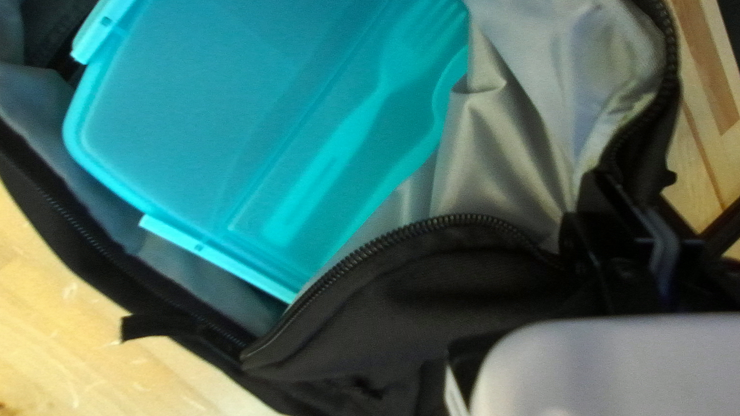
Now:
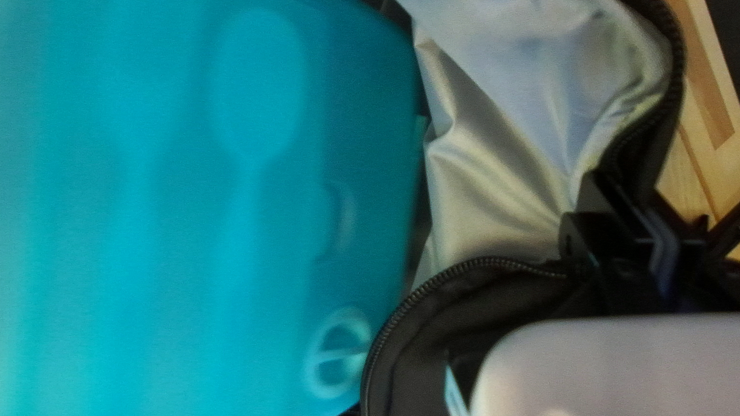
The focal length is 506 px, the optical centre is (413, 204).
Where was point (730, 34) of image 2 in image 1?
[732, 30]
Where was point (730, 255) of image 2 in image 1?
[734, 247]
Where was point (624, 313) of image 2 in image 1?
on the gripper
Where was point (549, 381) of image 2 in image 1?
on the gripper
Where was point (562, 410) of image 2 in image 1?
on the gripper
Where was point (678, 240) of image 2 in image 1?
on the gripper
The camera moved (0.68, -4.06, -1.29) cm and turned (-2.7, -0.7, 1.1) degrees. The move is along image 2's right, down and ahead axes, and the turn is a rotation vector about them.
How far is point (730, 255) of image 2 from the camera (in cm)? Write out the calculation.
Match in image 1: (734, 247)
Lens distortion: small
With the camera's turn undone = (734, 247) rotated by (2.7, 0.7, -1.1) degrees = (742, 217)
Disparity in y = 217 - 255 = -38 px
Pixels from centre = 217 - 204 = 13 px
Depth = (focal length * move down - pixels from centre * move ahead) / disparity = (506 * (-4.06) - 13 * (-1.29)) / (-38) = (-2054.36 - (-16.77)) / (-38) = -2037.59 / (-38) = 53.6 cm
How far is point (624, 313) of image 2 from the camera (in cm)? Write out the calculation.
Match in image 1: it moves with the camera, so can't triangulate
Depth ~ 10.5 cm
